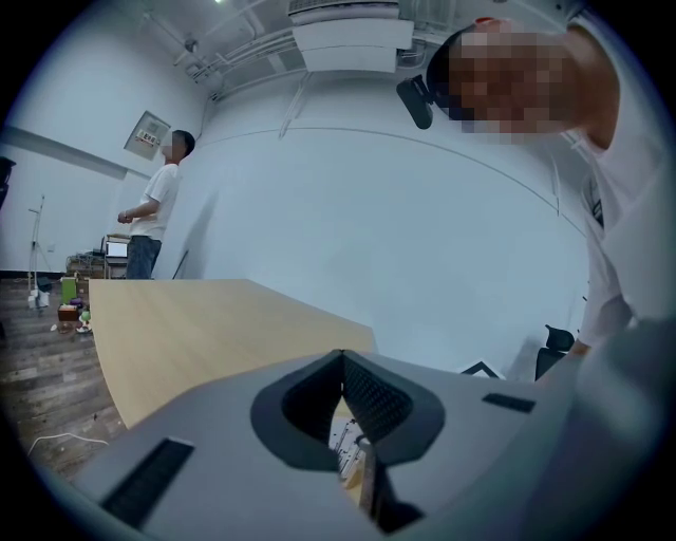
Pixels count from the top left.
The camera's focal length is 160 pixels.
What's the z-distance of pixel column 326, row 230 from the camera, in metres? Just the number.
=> 1.045
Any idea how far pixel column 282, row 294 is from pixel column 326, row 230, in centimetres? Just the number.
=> 54.8
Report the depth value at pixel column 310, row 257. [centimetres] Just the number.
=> 106.8
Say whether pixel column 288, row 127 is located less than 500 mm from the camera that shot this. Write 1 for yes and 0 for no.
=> 0
